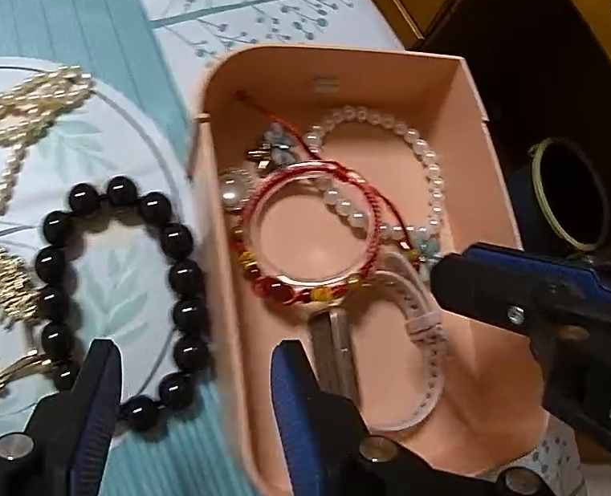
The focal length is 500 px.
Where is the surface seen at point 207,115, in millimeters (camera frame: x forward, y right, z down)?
(166, -33, -47)

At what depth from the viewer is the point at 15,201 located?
18.2 cm

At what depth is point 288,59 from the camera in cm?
19.4

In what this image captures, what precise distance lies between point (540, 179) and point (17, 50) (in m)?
0.900

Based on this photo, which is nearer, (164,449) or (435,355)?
(164,449)

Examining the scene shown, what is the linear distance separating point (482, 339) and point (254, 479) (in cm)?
13.1

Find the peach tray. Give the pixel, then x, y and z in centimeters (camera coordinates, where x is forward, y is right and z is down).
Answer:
(228, 328), at (15.4, -2.4, 2.6)

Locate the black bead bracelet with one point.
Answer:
(124, 298)

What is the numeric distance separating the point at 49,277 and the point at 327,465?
137 millimetres

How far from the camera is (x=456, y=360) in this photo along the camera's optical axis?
0.222 meters

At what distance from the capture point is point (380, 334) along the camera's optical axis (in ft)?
0.703

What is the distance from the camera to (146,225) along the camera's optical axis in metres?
0.198

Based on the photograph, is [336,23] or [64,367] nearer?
[64,367]

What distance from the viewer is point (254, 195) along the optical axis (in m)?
0.208

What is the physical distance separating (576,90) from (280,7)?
929 mm

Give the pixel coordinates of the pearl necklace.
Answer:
(0,135)

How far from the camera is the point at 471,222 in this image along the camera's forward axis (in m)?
0.227

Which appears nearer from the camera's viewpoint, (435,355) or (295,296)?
(295,296)

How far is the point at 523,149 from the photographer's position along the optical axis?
1143 mm

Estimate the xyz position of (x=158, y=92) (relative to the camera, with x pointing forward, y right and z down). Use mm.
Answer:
(218, -67, -74)
